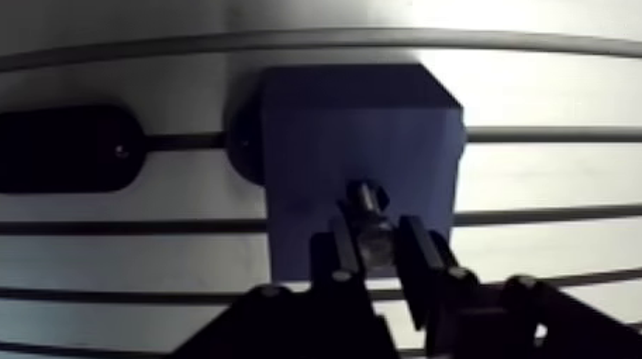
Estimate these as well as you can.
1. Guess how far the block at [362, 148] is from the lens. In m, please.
~0.198 meters
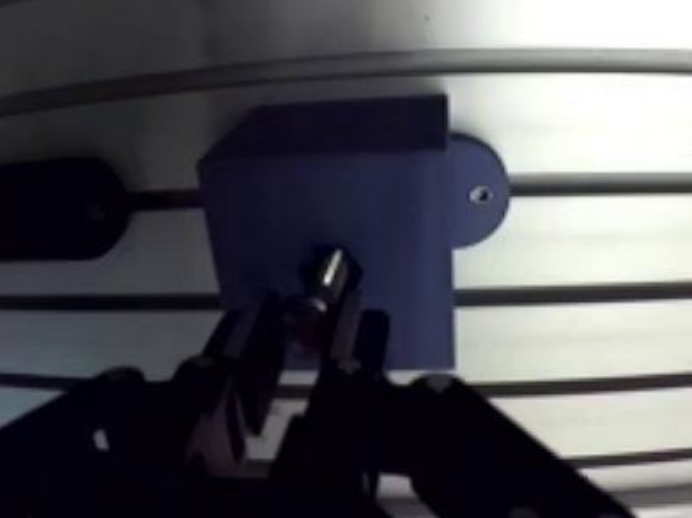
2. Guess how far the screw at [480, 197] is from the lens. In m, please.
~0.255 meters
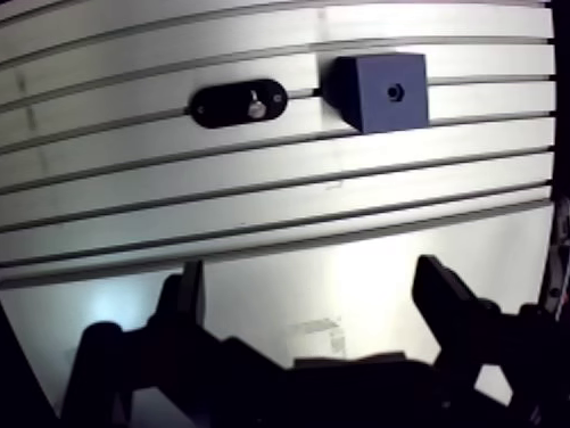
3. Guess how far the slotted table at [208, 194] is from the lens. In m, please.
~0.501 meters
